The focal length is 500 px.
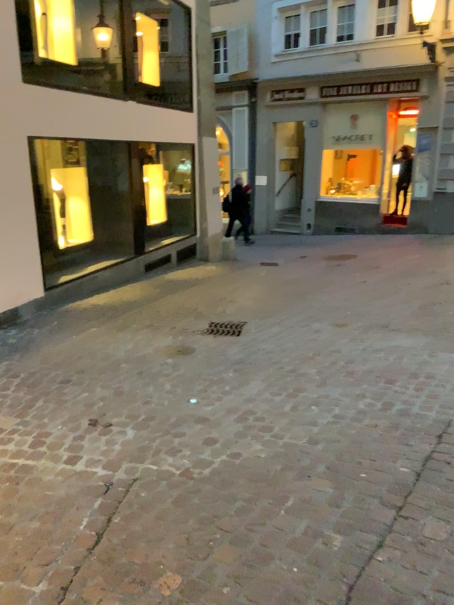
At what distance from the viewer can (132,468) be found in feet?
8.42

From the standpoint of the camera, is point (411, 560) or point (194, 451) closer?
point (411, 560)

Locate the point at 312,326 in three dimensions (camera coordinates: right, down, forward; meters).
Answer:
(0.85, 0.30, 4.97)

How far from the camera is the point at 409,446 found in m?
2.60

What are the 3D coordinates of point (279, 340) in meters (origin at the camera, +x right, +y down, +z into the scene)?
(0.49, 0.41, 4.61)

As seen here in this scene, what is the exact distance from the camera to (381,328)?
4766mm

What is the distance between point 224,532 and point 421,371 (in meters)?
2.19

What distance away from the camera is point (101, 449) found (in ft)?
9.04

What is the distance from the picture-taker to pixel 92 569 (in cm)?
189

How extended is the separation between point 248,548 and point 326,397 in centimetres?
151

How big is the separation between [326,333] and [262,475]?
246 centimetres

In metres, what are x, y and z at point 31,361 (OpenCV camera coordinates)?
(-1.58, 0.53, 4.06)

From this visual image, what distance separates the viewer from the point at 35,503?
228 centimetres

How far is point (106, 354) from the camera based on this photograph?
13.9 feet

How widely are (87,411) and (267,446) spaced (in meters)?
1.22

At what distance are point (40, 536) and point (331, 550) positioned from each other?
1173 millimetres

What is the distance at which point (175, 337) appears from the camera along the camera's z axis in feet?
15.5

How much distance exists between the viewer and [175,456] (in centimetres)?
267

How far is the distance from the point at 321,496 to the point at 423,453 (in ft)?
2.10
